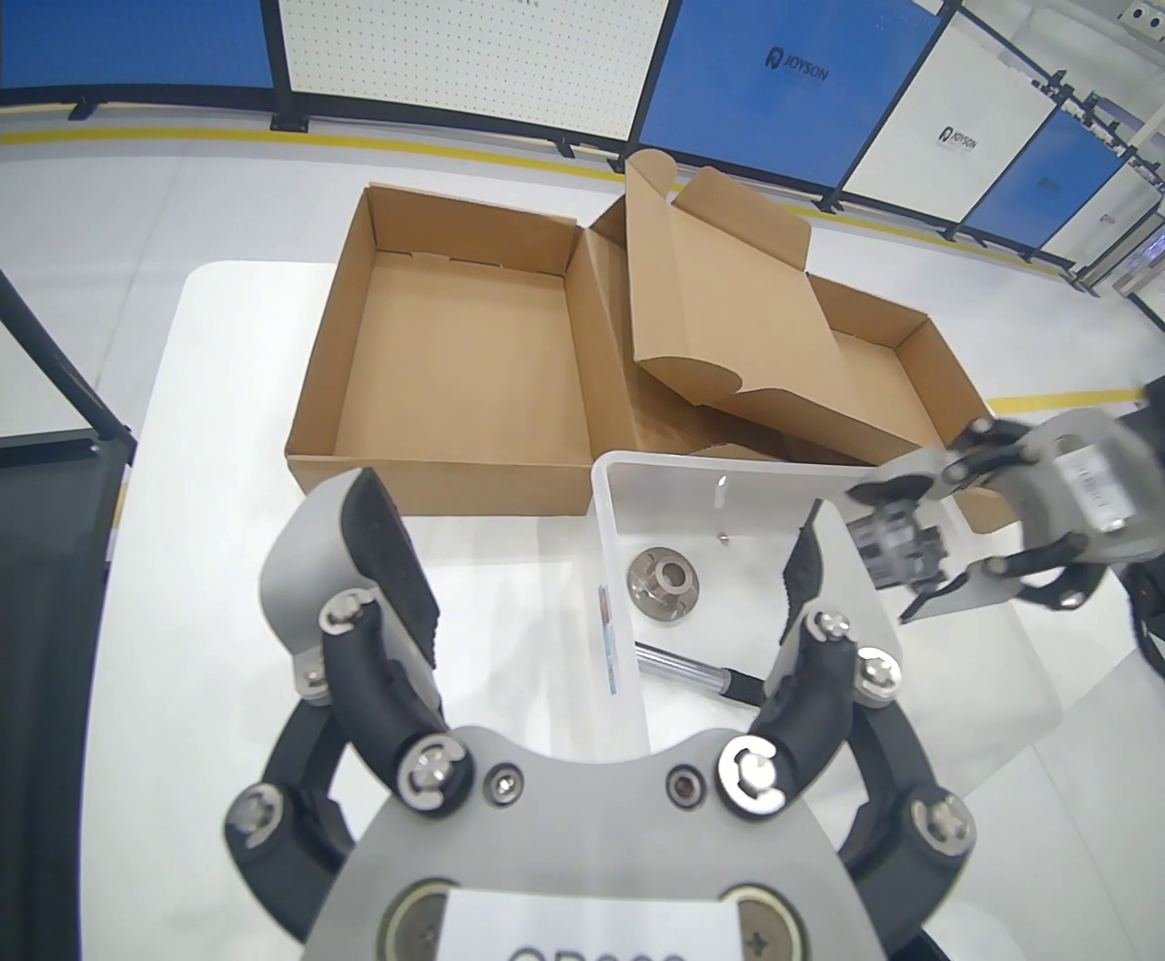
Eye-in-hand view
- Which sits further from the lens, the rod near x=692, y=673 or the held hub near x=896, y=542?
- The rod
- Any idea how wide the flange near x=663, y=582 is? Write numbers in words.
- Six centimetres
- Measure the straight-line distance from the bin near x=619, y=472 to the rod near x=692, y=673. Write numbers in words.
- Fifteen centimetres
